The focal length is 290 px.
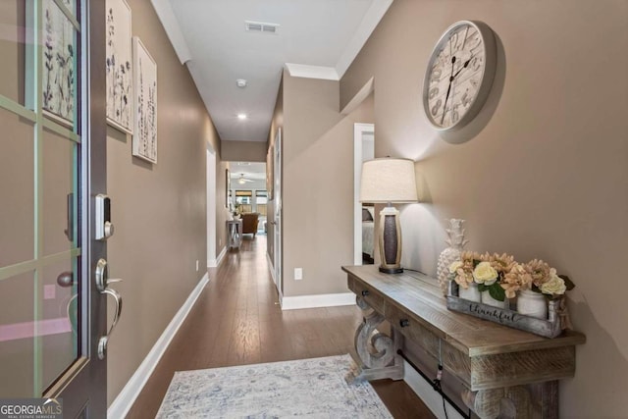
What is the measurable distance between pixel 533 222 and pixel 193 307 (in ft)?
10.5

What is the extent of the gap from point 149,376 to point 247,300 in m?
1.57

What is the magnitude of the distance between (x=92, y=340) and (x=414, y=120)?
1.80 m

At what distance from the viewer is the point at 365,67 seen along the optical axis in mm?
2551

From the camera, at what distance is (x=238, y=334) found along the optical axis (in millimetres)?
2535

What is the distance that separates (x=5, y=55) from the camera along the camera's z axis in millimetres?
556

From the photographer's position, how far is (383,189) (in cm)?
164

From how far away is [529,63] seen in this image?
1040mm

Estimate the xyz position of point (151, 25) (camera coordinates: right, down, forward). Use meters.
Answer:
(-1.16, -1.31, 2.06)

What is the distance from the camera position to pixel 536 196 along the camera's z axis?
40.0 inches

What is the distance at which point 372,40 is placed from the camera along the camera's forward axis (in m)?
2.40

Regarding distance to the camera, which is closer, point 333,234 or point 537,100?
point 537,100

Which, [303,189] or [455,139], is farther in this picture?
[303,189]

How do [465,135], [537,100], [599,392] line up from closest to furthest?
1. [599,392]
2. [537,100]
3. [465,135]

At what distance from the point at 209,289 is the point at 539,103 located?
389 cm

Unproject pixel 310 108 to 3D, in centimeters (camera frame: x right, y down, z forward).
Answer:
(-4, -114, 325)

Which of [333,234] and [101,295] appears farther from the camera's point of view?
[333,234]

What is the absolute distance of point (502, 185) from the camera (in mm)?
1152

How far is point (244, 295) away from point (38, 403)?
3170 mm

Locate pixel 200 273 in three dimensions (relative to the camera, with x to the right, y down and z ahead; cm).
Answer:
(-151, 85, 386)

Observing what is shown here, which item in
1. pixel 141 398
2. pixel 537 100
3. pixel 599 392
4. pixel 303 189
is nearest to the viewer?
pixel 599 392

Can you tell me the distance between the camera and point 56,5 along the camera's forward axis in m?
0.64

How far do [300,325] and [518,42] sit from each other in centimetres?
256
